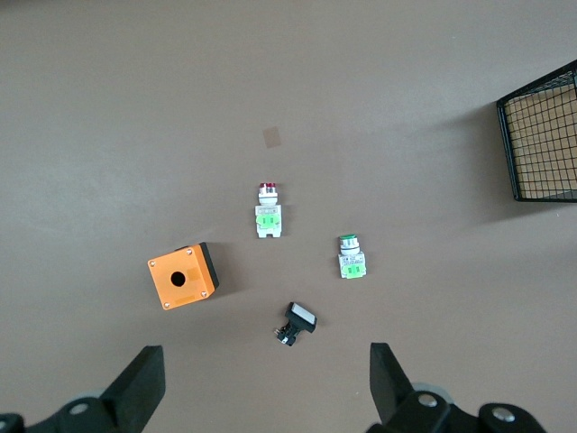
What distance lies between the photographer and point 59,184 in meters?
0.56

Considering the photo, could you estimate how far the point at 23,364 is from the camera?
0.59 m

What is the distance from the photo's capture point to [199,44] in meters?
0.53

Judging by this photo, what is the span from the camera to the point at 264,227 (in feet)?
1.73

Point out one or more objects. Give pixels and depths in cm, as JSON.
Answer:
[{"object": "orange box", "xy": [183, 276], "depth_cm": 50.4}, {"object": "red button", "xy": [268, 213], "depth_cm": 52.4}, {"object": "green-tipped switch", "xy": [352, 257], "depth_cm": 52.4}]

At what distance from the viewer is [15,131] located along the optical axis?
0.56 m

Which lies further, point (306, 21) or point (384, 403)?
point (306, 21)

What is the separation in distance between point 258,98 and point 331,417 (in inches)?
20.62

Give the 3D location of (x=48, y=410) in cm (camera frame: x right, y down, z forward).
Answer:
(-41.4, 32.5, 59.1)

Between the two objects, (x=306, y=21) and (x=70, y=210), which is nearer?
(x=306, y=21)

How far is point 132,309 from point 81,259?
0.12 m

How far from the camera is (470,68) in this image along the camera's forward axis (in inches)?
20.41

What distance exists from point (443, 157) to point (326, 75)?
21.7 cm

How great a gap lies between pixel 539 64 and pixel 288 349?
57.9 cm

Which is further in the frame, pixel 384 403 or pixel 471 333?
pixel 471 333

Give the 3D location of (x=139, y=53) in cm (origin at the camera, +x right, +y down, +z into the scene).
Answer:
(-23.6, -25.9, 53.9)

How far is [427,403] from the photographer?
0.336 feet

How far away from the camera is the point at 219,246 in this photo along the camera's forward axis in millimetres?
556
